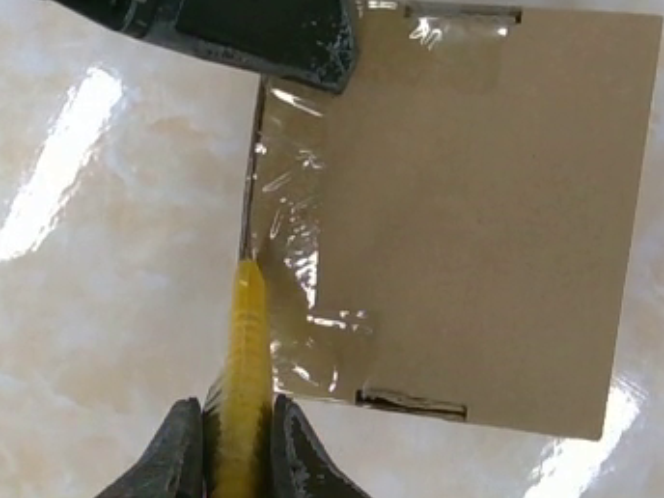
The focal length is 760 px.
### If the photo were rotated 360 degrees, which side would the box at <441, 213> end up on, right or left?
Right.

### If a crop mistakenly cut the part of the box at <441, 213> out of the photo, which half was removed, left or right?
Right.

